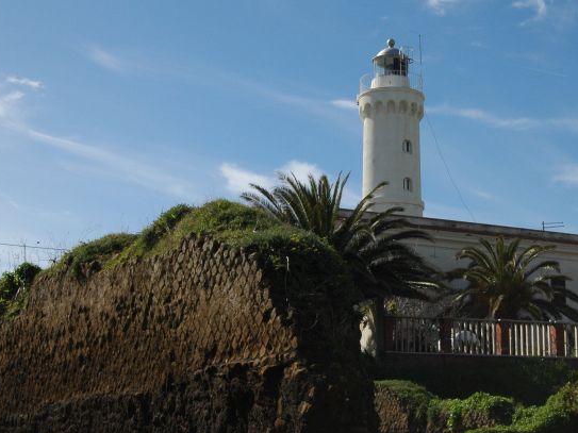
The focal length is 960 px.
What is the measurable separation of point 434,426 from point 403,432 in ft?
2.21

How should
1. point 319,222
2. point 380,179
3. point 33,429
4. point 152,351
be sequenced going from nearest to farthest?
point 152,351 < point 33,429 < point 319,222 < point 380,179

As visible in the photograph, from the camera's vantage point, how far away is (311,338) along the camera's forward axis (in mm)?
10883

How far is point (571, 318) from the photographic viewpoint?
3034cm

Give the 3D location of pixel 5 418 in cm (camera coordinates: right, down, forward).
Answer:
(-468, 335, 1632)

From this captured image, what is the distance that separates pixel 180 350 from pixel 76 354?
299 centimetres

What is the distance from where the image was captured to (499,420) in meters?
18.0

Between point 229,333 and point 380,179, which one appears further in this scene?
point 380,179

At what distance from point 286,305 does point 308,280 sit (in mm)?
485

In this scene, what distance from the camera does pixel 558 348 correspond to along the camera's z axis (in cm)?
2368

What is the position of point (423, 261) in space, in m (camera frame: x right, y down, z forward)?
(3.65, 1.22, 26.12)

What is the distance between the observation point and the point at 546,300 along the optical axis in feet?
101

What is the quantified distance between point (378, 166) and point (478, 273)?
16.4m

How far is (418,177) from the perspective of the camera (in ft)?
148

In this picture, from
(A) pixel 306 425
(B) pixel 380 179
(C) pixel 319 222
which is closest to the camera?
(A) pixel 306 425

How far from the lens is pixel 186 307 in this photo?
485 inches

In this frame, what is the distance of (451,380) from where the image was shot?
76.8 feet

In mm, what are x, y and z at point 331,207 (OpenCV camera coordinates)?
(1081, -216, 24462)

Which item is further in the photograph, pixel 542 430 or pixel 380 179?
pixel 380 179

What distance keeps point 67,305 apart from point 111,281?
4.53 feet

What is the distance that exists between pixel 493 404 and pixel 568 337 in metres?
6.39

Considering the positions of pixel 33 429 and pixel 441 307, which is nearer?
pixel 33 429

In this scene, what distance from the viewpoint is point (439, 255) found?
1467 inches
